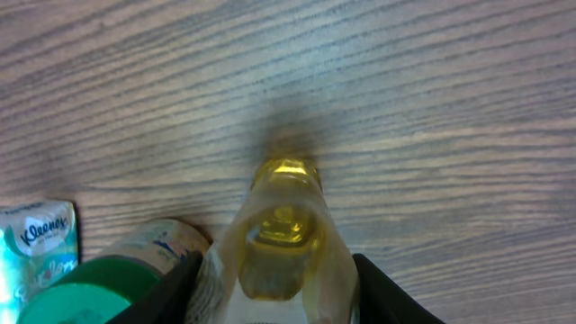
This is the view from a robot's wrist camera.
**Estimate the distance between the camera and the green-lidded jar at x=112, y=280. I need it in inches. No need to be exact. Say it as you would aloud.**
five inches

**By how much, and which way, is the teal packet at x=39, y=235 off to the side of the gripper, in inches? No need to be exact. Say it as you would aloud.**
left: six inches

**Calculate the tool-frame translation, excluding approach, that aligns the gripper with the green-lidded jar at x=112, y=280. I need it in inches. No need to be exact. Say it as you would aloud.**
left: three inches, down: one inch

**Would a 2 inches advance of the TCP along its approach vector fall short of the teal packet at x=39, y=235? Return a boolean.**
true

